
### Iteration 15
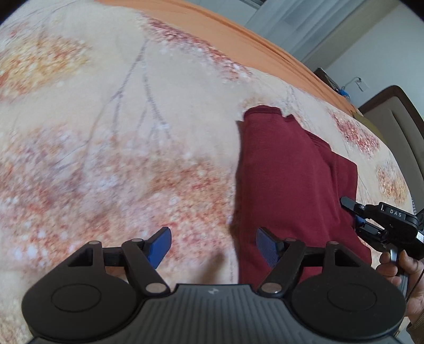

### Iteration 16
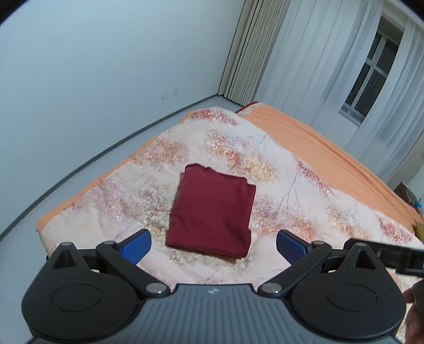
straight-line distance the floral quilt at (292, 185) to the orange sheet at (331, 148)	91 centimetres
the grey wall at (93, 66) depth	90 centimetres
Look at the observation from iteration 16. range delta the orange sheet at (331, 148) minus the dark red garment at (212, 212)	81 centimetres
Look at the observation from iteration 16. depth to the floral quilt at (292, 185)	70 centimetres
